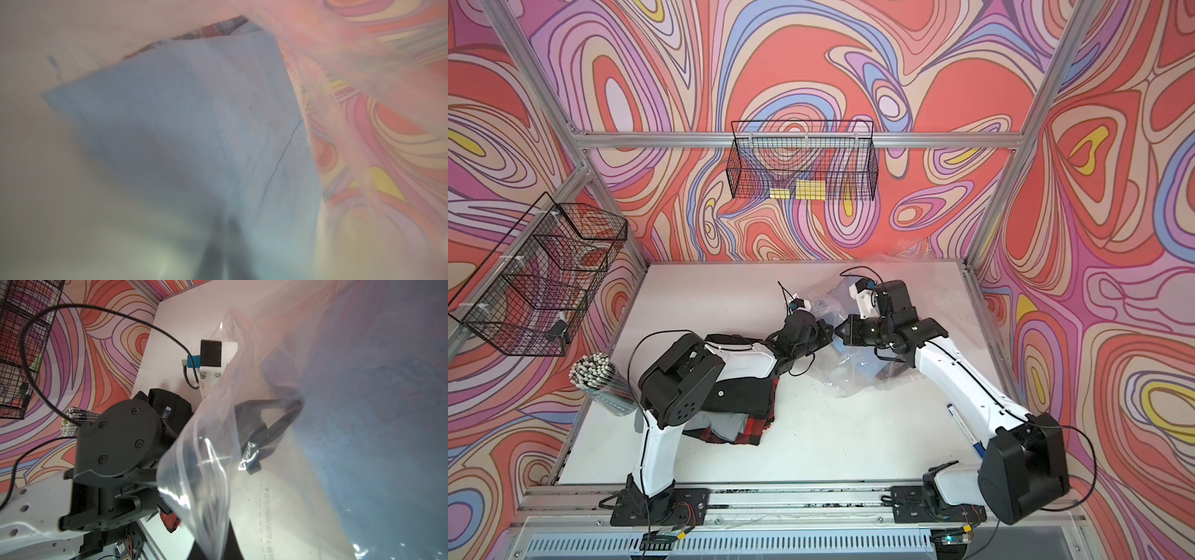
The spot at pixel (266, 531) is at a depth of 10.0 inches.
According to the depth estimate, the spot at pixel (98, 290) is 22.3 inches from the camera.
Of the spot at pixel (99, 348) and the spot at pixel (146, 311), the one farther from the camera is the spot at pixel (146, 311).
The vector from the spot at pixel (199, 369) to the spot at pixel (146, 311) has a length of 27.5 inches.
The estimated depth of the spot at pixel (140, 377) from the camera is 24.8 inches.
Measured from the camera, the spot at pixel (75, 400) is 23.0 inches away.
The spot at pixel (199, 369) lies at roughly 7.8 inches from the camera.
